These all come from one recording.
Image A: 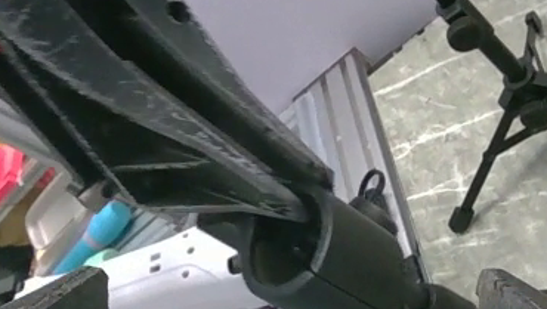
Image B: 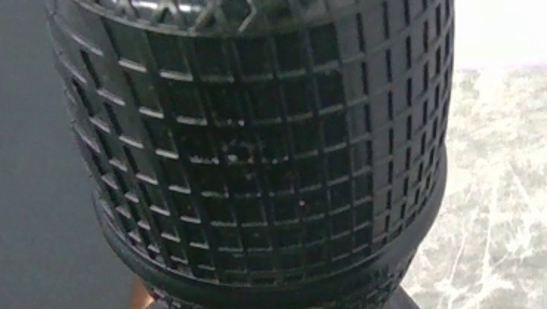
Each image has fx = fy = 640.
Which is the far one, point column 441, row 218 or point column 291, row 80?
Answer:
point column 441, row 218
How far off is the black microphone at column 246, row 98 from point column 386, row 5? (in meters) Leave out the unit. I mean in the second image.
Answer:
0.016
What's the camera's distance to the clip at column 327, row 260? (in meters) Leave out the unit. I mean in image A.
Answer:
0.228
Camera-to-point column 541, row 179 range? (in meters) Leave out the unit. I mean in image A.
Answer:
0.466
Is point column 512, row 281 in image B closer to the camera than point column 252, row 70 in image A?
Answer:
yes
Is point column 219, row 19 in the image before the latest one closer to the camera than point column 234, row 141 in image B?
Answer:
no
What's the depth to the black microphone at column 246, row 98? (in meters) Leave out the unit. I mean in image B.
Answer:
0.062
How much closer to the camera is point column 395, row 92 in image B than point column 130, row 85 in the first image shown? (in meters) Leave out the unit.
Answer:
0.152
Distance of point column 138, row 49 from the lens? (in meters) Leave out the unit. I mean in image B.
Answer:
0.060
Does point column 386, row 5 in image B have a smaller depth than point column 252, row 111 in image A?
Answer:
yes
